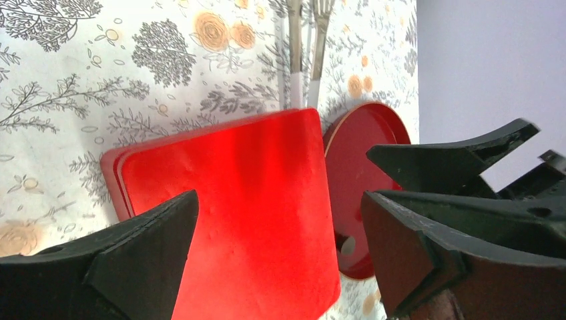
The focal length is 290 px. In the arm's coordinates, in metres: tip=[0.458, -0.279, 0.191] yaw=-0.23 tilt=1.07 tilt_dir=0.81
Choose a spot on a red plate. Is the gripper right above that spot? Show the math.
Red plate: pixel (370, 127)
Spot straight below the gripper: (193, 185)
Offset right in the picture ~ 0.361 m
Offset up in the picture ~ 0.078 m
Picture right, in the arm's axes = (cos(yaw), sin(yaw)) = (cos(-0.23), sin(-0.23)) = (0.974, -0.228)
Picture up, in the arm's axes = (-sin(yaw), cos(yaw)) = (0.228, 0.974)
Move = offset right * picture right + offset up * picture up = 0.361 * (0.974, -0.228) + 0.078 * (0.228, 0.974) = (0.369, -0.006) m
Target = tip + move = (0.458, -0.279) + (0.369, -0.006) = (0.827, -0.285) m
Distance to move = sqrt(0.369**2 + (-0.006)**2) = 0.369 m
Lined up (within 0.02 m)? 0.369 >= 0.02, so no
